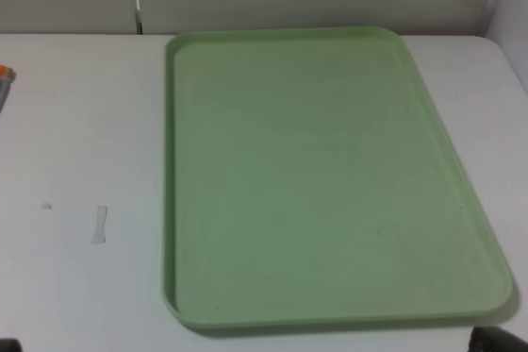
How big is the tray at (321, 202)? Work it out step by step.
True size ≈ 26.5 cm
Edges: (166, 182), (462, 169)
Apparent size = √((462 - 166)² + (182 - 169)²) = 296 px
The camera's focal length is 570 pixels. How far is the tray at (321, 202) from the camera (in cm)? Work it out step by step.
Depth = focal length × true size / apparent size = 570 × 26.5 / 296 = 51.0 cm
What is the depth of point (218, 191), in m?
0.504
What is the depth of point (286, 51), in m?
0.633
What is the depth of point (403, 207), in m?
0.496
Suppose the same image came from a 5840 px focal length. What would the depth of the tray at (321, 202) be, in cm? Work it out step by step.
Depth = focal length × true size / apparent size = 5840 × 26.5 / 296 = 522.8 cm
